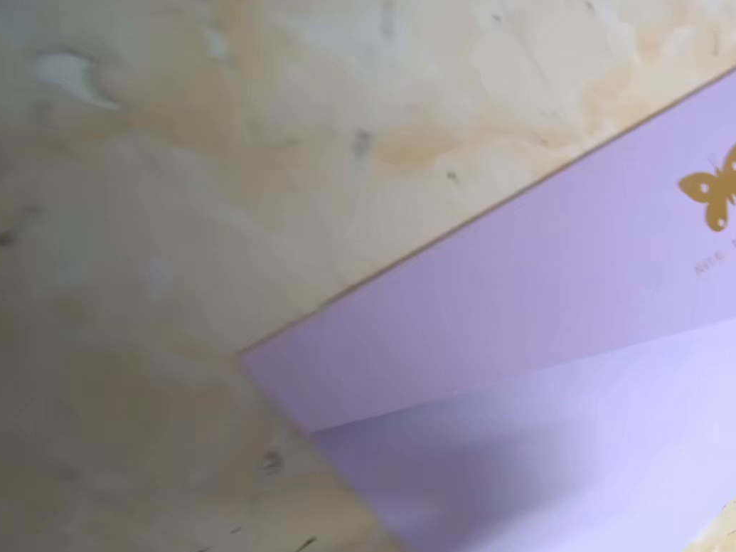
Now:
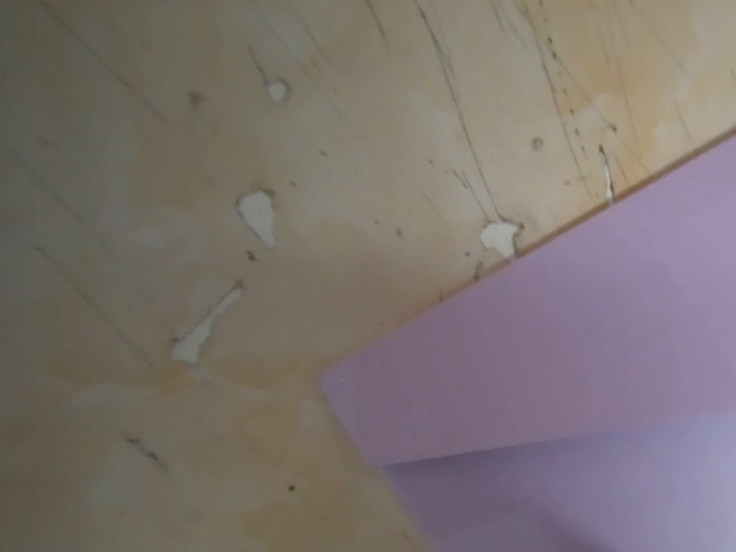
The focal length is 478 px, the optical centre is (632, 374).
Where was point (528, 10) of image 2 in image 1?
out of view
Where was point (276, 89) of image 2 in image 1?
out of view
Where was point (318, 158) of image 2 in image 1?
out of view
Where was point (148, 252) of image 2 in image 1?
out of view
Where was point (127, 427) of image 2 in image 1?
out of view
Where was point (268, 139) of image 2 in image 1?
out of view
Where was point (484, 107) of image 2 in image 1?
out of view
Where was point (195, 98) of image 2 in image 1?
out of view
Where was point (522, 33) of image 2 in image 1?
out of view
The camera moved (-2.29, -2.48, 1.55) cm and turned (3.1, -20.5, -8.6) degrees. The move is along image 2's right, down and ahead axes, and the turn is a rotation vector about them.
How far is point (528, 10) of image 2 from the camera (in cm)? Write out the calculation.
Same point in image 1: out of view, so can't triangulate
Depth by eye ≈ 7.1 cm
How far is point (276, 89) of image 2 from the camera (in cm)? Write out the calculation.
Same point in image 1: out of view, so can't triangulate
Depth by eye ≈ 6.8 cm
